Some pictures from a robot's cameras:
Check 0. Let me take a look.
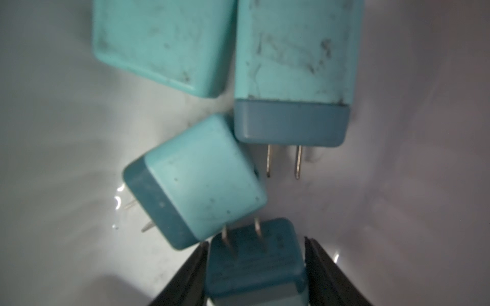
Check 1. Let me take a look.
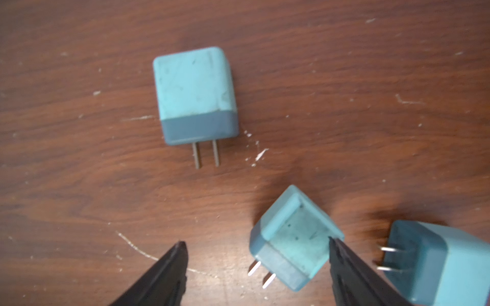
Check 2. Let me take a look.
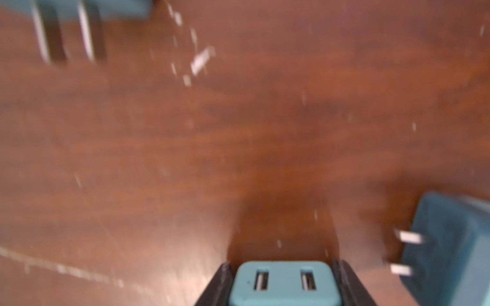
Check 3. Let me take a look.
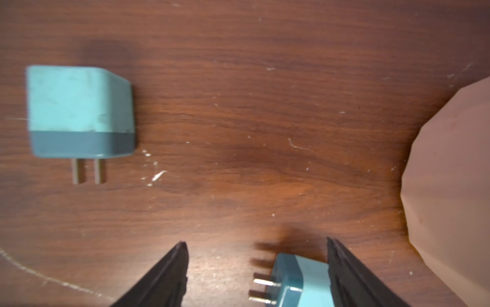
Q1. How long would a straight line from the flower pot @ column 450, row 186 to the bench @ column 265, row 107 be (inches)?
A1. The distance is about 4.6 inches.

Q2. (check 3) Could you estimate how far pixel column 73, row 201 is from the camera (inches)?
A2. It's 4.8 inches away.

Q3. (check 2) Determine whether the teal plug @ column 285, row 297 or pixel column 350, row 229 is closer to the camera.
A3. The teal plug @ column 285, row 297 is closest.

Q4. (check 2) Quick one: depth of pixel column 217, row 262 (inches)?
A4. About 3.9 inches.

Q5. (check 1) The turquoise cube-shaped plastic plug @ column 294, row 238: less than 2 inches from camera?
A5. No.

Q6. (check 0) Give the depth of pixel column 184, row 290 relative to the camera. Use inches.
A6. That's 2.7 inches.

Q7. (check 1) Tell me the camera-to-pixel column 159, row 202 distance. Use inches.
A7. Looks like 5.1 inches.

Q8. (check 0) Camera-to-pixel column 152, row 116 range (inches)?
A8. 3.2 inches from the camera.

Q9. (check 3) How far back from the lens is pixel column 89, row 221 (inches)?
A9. I'd estimate 4.9 inches.

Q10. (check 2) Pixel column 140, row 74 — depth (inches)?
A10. I'd say 3.4 inches.

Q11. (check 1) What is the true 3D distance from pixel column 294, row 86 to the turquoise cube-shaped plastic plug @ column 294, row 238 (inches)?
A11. I'd say 3.5 inches.

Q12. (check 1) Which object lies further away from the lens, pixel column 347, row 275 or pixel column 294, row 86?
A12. Farther: pixel column 294, row 86

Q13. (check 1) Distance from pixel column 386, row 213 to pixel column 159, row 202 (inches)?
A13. Close to 6.5 inches.

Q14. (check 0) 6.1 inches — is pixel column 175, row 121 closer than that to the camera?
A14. Yes.

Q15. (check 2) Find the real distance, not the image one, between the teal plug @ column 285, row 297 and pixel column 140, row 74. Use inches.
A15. They're about 3.5 inches apart.

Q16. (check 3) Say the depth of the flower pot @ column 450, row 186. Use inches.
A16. Depth: 3.9 inches.

